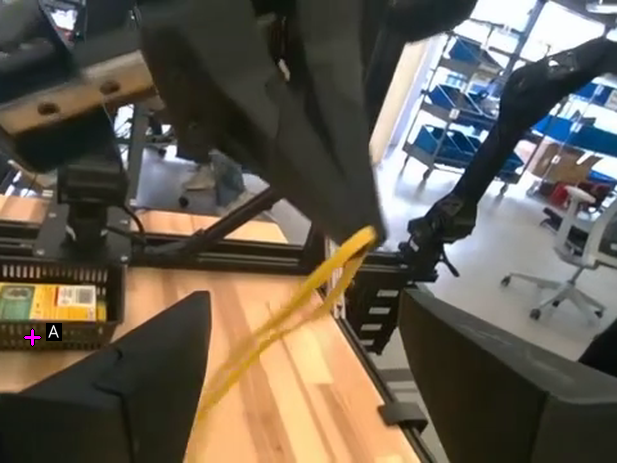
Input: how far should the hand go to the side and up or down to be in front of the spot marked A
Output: Left by 10.2 in; down by 7.5 in.
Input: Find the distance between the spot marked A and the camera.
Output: 16.9 in.
